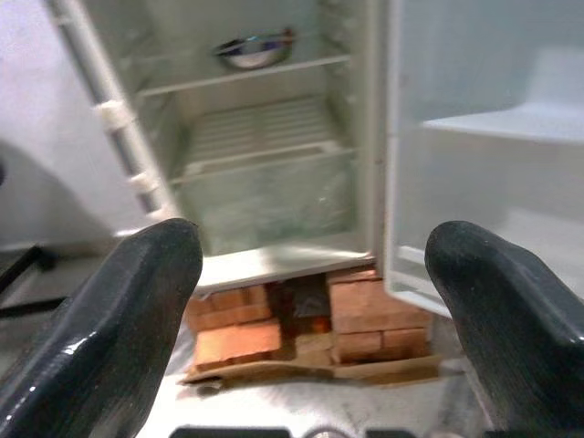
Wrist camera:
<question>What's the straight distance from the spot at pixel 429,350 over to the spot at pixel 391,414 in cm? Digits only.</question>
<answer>16.7</answer>
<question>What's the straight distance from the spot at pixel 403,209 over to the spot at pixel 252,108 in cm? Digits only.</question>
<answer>51.6</answer>
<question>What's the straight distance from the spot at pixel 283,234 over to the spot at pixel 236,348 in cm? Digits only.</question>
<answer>29.9</answer>
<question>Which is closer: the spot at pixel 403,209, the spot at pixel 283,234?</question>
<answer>spot at pixel 403,209</answer>
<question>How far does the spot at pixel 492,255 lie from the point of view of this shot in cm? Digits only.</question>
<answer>7.6</answer>
